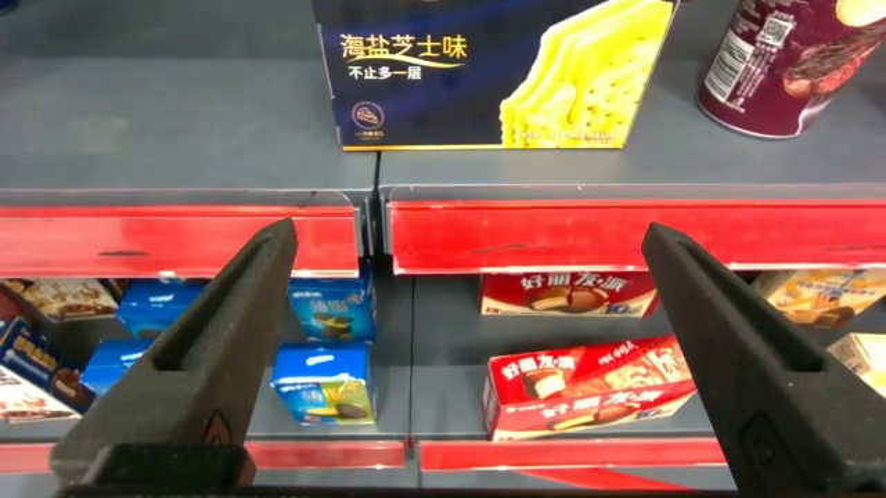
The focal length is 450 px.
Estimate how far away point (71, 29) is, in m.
0.343
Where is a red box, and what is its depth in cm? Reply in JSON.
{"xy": [583, 292], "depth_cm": 61.2}
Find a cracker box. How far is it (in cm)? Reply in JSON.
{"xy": [460, 74], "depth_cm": 22.0}
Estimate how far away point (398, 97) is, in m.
0.229
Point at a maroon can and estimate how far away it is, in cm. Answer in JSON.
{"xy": [798, 43], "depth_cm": 22.6}
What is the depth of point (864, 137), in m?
0.263
